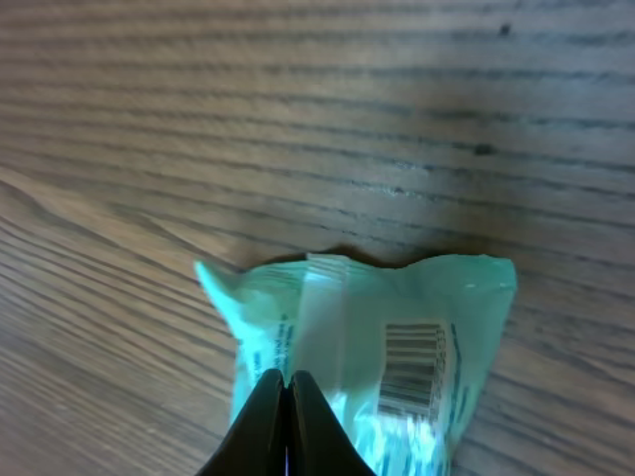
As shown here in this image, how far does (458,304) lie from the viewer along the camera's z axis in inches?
4.68

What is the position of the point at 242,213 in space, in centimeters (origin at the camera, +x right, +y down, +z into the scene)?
(-2.5, -0.8, 13.9)

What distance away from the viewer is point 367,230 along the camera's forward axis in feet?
0.421

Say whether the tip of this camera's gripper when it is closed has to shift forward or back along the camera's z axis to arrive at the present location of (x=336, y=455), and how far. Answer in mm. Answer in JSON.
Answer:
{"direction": "back", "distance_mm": 35}

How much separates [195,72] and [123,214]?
0.058 metres

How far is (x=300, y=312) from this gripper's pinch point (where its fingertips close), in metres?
0.032

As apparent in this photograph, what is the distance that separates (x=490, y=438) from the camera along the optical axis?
12.9 cm

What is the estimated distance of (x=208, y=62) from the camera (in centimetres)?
13.2

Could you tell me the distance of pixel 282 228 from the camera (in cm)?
13.6

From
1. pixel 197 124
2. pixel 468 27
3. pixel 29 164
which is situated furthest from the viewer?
pixel 29 164

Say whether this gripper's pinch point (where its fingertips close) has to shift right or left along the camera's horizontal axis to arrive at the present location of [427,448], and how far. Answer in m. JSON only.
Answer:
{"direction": "right", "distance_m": 0.038}

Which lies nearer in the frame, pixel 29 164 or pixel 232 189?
pixel 232 189

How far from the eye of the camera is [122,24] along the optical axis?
13.8 centimetres

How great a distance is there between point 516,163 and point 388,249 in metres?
0.040

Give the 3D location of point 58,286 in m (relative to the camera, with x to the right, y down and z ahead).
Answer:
(-0.107, 0.020, 0.168)

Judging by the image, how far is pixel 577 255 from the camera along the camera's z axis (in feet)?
0.374

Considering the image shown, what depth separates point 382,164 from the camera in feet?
0.404

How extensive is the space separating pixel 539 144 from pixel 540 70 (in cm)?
1.8

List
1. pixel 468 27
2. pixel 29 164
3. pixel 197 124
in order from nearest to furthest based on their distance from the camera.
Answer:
pixel 468 27
pixel 197 124
pixel 29 164

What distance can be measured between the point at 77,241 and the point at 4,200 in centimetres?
4.1

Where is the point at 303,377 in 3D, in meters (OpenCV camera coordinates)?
(-0.003, 0.028, 0.087)

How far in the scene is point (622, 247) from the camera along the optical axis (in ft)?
0.364

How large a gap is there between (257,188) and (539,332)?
0.090 metres

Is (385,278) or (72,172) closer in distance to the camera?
(385,278)

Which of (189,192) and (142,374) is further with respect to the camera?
(142,374)

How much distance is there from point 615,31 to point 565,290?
2.47 inches

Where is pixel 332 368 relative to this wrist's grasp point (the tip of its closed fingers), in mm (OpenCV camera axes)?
(11, 1, 22)
